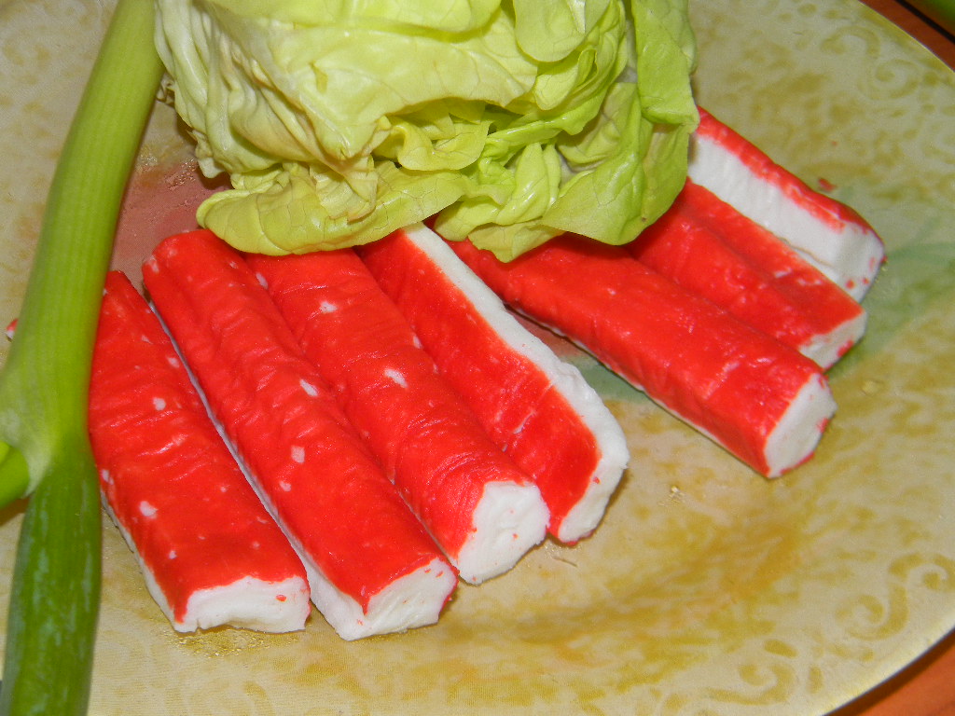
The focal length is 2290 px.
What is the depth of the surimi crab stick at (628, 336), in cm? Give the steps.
Opposite edges: (456, 242), (797, 466)
Actual size ≈ 7.7 cm
Apparent size = √((797 − 456)² + (466 − 242)²) = 408 px
Depth = focal length × actual size / apparent size = 2290 × 7.7 / 408 = 43.2 cm
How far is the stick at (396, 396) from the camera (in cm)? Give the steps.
Opposite edges: (282, 257), (510, 569)
Actual size ≈ 7.0 cm
Apparent size = √((510 − 282)² + (569 − 257)²) = 386 px
Depth = focal length × actual size / apparent size = 2290 × 7.0 / 386 = 41.5 cm
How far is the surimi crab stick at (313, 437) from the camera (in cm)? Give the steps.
Opposite edges: (157, 246), (413, 627)
Actual size ≈ 8.1 cm
Apparent size = √((413 − 157)² + (627 − 246)²) = 459 px
Depth = focal length × actual size / apparent size = 2290 × 8.1 / 459 = 40.4 cm
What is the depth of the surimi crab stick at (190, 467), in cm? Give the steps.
Opposite edges: (104, 282), (305, 626)
Actual size ≈ 7.0 cm
Apparent size = √((305 − 104)² + (626 − 282)²) = 398 px
Depth = focal length × actual size / apparent size = 2290 × 7.0 / 398 = 40.3 cm
